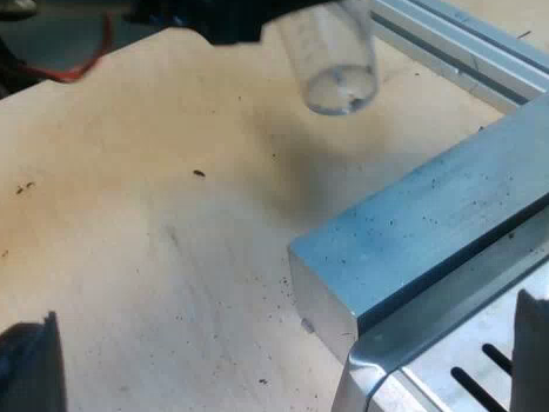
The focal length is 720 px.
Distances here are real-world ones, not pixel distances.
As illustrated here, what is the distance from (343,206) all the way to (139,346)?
5.20 inches

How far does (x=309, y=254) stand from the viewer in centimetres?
30.8

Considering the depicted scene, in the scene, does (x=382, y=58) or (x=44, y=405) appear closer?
(x=44, y=405)

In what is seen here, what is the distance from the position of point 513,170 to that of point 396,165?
0.307 feet

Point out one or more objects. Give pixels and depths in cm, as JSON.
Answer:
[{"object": "table", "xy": [129, 261], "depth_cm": 38.7}]

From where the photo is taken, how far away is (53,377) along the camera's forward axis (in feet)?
0.32

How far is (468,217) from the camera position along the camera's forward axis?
1.019 feet

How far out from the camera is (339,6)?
0.32m

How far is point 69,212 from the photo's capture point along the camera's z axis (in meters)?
0.42

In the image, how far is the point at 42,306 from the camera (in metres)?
0.37

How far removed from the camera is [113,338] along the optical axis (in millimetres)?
353

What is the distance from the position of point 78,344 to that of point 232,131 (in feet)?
0.55

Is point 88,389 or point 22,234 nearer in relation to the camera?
point 88,389

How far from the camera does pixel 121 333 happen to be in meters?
0.35

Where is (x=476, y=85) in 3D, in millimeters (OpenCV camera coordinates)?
(125, -74, 443)

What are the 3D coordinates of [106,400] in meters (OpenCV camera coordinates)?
(-0.076, 0.088, 0.329)

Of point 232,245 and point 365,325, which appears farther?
point 232,245

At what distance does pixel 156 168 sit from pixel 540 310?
1.172ft
